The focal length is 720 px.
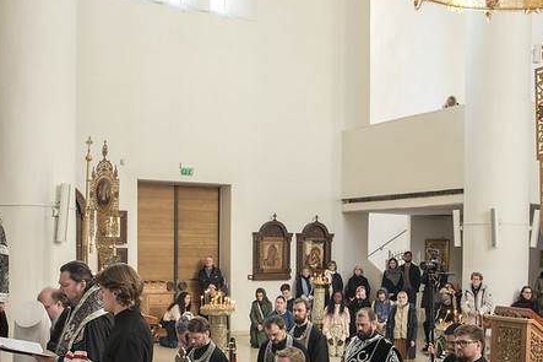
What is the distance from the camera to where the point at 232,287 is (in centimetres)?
1686

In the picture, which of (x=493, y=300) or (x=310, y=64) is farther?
(x=310, y=64)

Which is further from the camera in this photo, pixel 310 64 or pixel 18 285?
pixel 310 64

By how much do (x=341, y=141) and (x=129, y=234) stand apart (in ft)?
20.4

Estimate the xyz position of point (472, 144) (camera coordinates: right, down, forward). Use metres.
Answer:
(3.98, -0.72, 14.39)

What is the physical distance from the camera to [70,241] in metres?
10.9

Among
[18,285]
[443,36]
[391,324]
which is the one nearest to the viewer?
[18,285]

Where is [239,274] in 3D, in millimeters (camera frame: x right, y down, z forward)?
(-759, 2217, 16917)

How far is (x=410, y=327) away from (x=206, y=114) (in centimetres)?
675

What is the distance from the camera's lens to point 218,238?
1730 centimetres

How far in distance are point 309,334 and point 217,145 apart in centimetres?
1003

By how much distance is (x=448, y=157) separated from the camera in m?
15.6

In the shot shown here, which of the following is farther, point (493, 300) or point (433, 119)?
point (433, 119)

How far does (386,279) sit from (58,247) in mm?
8125

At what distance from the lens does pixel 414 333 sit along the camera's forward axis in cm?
1358

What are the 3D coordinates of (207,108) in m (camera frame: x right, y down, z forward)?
(-1.49, -1.67, 16.83)

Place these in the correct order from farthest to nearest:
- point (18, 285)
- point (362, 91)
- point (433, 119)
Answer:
point (362, 91)
point (433, 119)
point (18, 285)

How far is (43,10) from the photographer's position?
35.8 feet

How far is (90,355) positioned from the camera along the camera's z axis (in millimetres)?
4681

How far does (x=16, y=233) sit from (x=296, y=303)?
4888 millimetres

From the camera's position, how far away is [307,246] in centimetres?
1775

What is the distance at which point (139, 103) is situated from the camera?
52.3 feet

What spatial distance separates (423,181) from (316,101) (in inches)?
148
